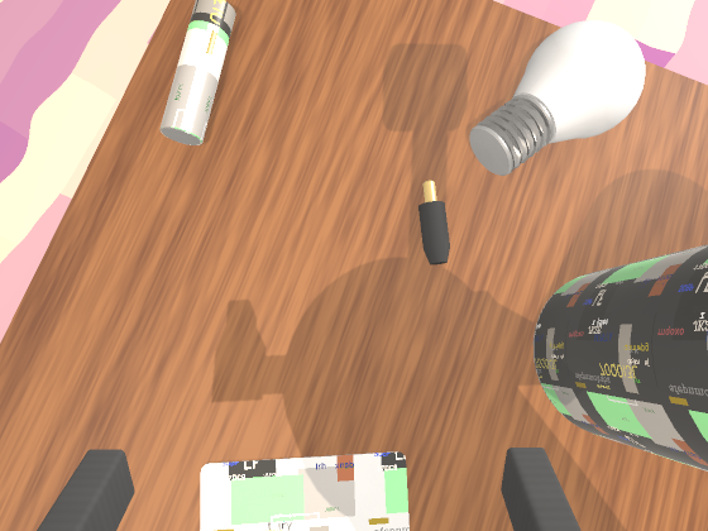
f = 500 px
(1) How far off is the plug located at (434, 226) from the can located at (664, 355)?
[A] 7.5 inches
[B] 4.1 inches
Solution: [B]
(2) How far off is the battery located at (199, 71) from the bulb located at (564, 94)?
[A] 12.0 inches
[B] 6.1 inches
[C] 23.6 inches
[D] 46.4 inches
Solution: [B]
(3) How far off is the surface at (72, 372) from the card located at (306, 510)?
[A] 3.1 inches
[B] 4.5 inches
[C] 2.1 inches
[D] 1.5 inches
Solution: [B]
(4) How far off is the surface at (682, 41) from the surface at (123, 221)?
[A] 24.0 inches
[B] 11.6 inches
Solution: [B]
(5) How far off is the surface at (496, 320) from the surface at (580, 253)?
[A] 3.4 inches
[B] 2.1 inches
Solution: [B]
